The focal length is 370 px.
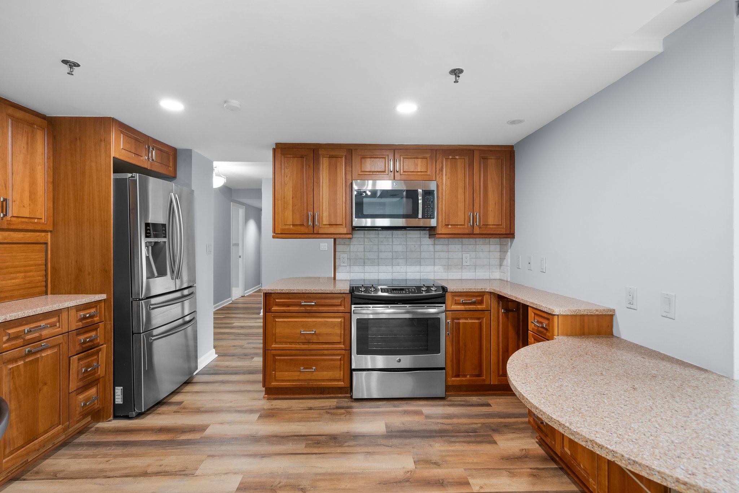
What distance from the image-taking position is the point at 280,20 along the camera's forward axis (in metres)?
1.50

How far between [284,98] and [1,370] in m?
2.14

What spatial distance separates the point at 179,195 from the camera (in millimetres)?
3062

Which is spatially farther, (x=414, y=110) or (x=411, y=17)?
(x=414, y=110)

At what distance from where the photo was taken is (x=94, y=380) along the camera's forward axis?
2557 millimetres

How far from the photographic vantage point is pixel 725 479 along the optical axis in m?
0.76

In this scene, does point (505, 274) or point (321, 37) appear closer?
point (321, 37)

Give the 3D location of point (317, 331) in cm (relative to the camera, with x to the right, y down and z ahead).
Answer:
(-43, 71, 304)

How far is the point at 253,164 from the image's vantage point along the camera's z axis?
4590 mm

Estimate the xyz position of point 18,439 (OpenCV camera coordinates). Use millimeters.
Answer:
(-1912, 1053, 1991)

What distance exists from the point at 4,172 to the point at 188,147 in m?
1.39

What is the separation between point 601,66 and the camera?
190 cm

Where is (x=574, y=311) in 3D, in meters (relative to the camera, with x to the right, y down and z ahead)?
(1.17, 0.37, 2.08)

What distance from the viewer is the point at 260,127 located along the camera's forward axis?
289 centimetres

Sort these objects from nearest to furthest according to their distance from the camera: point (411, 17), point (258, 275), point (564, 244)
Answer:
1. point (411, 17)
2. point (564, 244)
3. point (258, 275)

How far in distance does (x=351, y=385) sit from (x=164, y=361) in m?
1.52

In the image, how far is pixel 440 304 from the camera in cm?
306

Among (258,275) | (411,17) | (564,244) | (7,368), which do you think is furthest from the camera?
(258,275)

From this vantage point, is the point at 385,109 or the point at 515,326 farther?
the point at 515,326

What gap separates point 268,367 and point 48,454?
1.40m

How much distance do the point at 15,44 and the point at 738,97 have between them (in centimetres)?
306

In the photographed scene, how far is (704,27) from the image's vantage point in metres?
1.53

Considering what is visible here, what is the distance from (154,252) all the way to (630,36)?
320 cm
